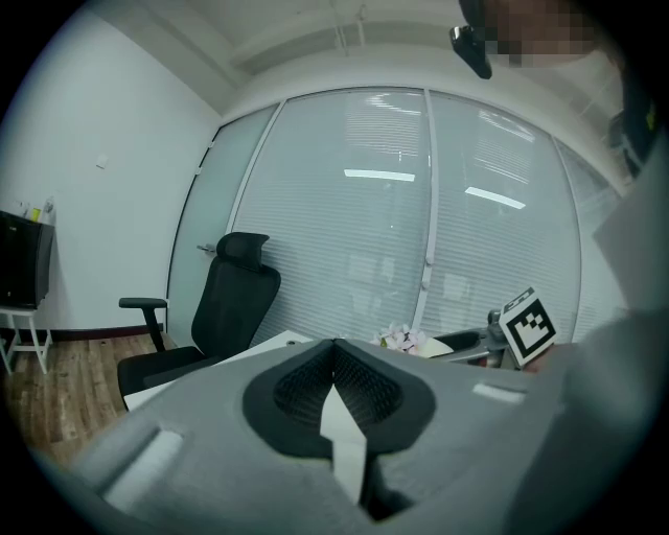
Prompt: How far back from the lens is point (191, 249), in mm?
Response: 1046 mm

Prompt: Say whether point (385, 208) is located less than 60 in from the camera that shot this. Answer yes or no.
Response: yes

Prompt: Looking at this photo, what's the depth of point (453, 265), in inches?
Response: 22.4 in

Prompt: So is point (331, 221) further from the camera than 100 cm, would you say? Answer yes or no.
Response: no

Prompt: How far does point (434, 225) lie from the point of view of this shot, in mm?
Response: 585 mm

